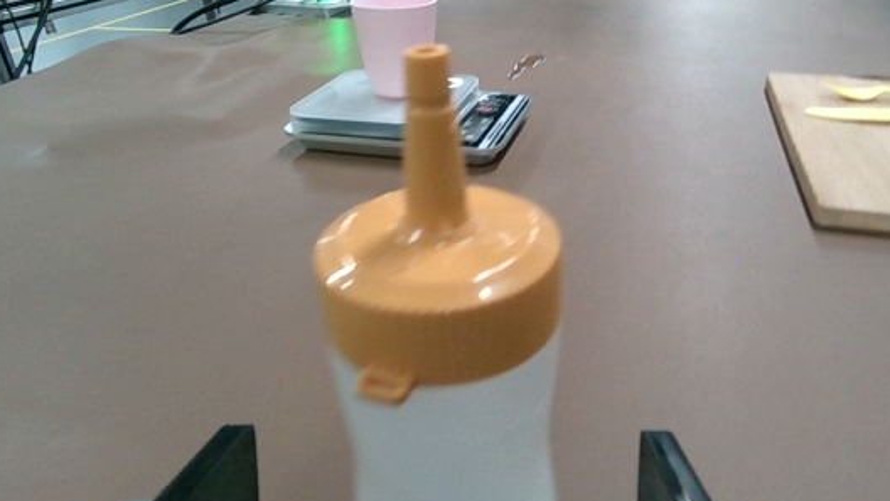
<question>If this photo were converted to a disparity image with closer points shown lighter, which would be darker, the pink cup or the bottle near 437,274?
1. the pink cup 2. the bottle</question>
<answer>1.</answer>
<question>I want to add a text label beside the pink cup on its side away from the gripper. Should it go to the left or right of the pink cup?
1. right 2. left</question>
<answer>2.</answer>
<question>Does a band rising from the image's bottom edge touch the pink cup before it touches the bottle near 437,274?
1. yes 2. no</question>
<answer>2.</answer>
